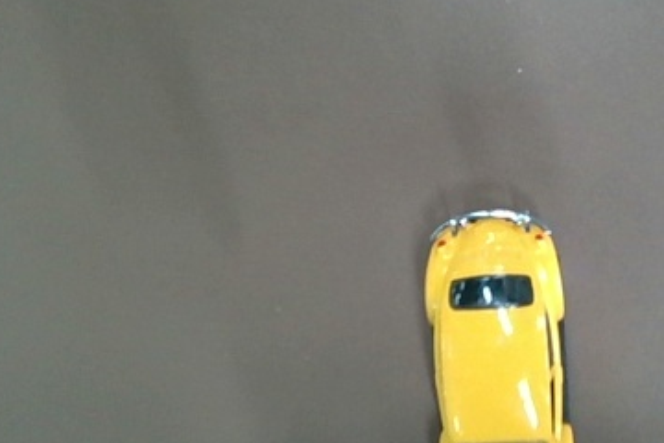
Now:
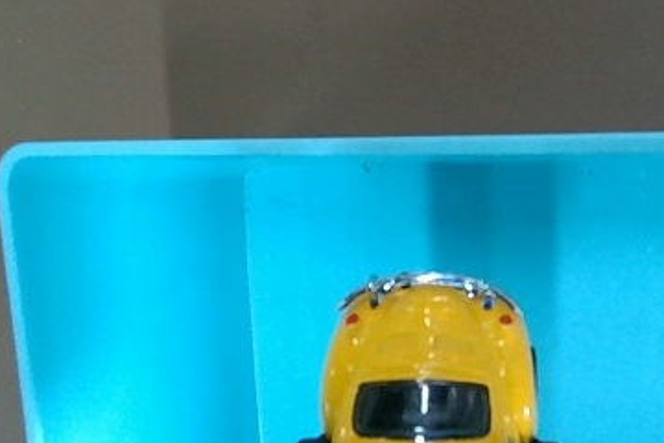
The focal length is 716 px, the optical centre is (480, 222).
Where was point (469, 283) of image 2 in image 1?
moved
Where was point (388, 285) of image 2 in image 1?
moved
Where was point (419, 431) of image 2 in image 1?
moved
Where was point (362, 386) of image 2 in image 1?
moved
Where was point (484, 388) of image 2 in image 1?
moved
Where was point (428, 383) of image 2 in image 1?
moved
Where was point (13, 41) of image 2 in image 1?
out of view
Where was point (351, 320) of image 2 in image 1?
moved
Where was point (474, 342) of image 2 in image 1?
moved
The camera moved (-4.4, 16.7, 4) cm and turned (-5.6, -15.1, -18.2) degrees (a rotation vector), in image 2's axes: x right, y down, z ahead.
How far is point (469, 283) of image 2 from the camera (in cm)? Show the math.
In image 1: it moved, so can't triangulate
Depth by eye ≈ 15.9 cm
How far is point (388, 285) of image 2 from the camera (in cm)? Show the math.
In image 1: it moved, so can't triangulate
Depth by eye ≈ 15.8 cm
